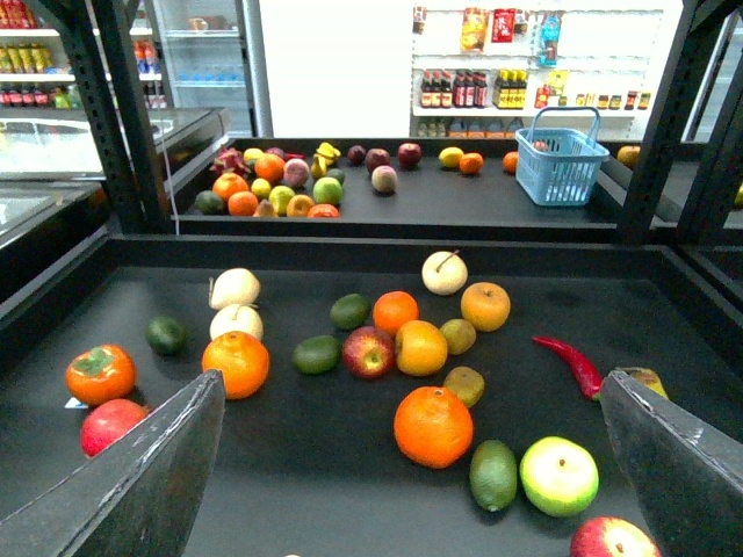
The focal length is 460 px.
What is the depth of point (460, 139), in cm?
170.0
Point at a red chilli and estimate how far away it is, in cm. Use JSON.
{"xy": [571, 363], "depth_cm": 71.5}
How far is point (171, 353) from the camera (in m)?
0.745
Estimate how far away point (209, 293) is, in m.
0.918
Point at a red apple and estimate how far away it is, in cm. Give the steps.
Position in the image: (368, 352)
Opposite edges: (368, 326), (368, 378)
Span in the image = 378 - 326 = 52 px
Real span ~ 7.8 cm
Depth = focal length * real span / span in the image = 460 * 7.8 / 52 = 69.0 cm
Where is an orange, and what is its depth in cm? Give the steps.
Position in the image: (434, 425)
Opposite edges: (404, 398), (462, 456)
Span in the image = sqrt((462 - 404)**2 + (456 - 398)**2) = 82 px
Real span ~ 9.8 cm
Depth = focal length * real span / span in the image = 460 * 9.8 / 82 = 55.0 cm
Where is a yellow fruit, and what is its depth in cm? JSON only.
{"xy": [449, 157], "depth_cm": 158.2}
